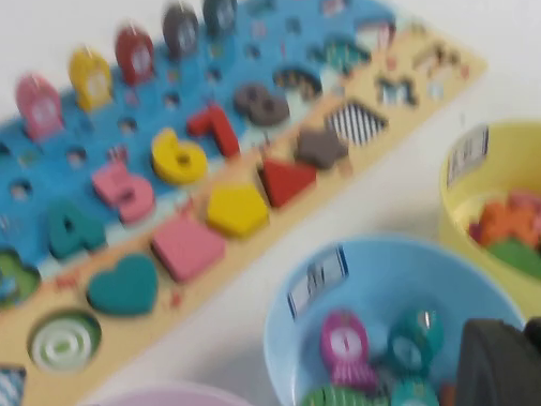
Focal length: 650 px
(1) I'm wondering how far pixel [85, 258] is from pixel [513, 87]. I need it in centimetres.
Solution: About 35.7 cm.
(2) I'm wondering how far pixel [151, 71] is from pixel [524, 66]. I need it in centimetres.
Solution: About 30.1 cm.
(3) I'm wondering how far pixel [337, 201] is from pixel [287, 125]. I need it in centimetres.
Solution: About 7.7 cm.
(4) how far away is pixel [332, 111] from the camera in this shot
I need it in centimetres.
Solution: I'd say 47.3 cm.
(5) whats closer to the camera pixel [337, 201] or pixel [524, 66]
Solution: Pixel [337, 201] is closest.
